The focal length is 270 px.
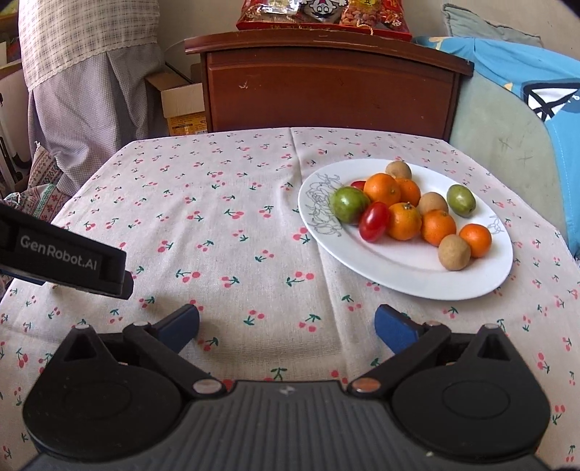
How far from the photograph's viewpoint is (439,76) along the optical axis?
346mm

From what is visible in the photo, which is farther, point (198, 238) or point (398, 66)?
point (398, 66)

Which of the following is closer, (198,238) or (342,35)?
(198,238)

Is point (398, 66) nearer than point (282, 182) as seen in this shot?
No

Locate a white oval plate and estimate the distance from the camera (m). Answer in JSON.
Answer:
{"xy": [398, 268], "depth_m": 0.173}

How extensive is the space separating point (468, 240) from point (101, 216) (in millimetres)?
341

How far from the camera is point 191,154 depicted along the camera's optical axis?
34.1cm

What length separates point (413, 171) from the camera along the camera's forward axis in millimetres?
282

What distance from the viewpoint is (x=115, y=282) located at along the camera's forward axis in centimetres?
9.8

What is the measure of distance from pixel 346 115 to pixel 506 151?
0.885 feet

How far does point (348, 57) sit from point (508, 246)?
1.160ft

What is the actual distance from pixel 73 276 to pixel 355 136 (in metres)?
0.40

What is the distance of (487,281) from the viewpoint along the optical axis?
0.501ft

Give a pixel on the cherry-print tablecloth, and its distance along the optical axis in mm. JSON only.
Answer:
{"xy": [217, 217], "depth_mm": 232}

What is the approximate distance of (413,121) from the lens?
1.344ft

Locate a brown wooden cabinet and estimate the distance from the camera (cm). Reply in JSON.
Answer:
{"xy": [326, 90], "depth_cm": 38.7}

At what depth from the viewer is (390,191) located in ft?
0.67

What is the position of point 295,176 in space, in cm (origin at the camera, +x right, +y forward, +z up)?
(1.0, 27.7, 7.0)

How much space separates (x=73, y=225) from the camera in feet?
0.73

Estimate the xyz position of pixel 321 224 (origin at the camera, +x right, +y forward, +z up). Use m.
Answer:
(0.027, 0.202, 0.015)
